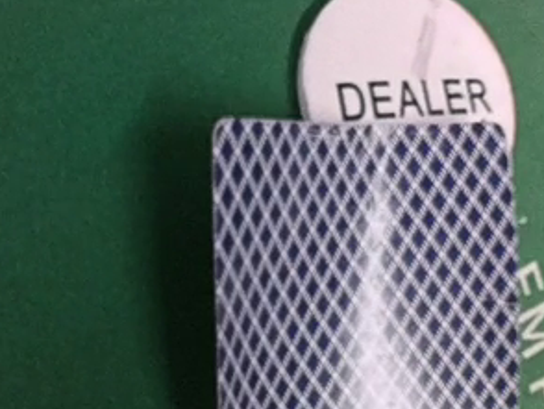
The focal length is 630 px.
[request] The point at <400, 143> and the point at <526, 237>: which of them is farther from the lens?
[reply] point at <526, 237>
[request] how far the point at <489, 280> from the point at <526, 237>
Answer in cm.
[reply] 2.9
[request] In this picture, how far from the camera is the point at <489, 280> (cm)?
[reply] 10.1
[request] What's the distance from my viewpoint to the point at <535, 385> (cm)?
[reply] 12.1
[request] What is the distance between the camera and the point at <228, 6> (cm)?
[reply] 10.7
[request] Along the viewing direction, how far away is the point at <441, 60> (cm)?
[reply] 11.8
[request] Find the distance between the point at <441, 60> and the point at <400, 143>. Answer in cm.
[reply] 3.0
